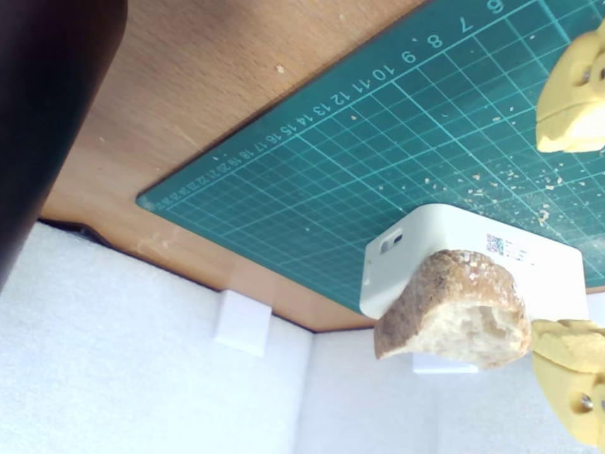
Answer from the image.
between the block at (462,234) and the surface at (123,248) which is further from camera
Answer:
The surface at (123,248).
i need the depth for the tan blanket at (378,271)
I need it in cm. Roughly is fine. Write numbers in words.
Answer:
Tan blanket not visible.
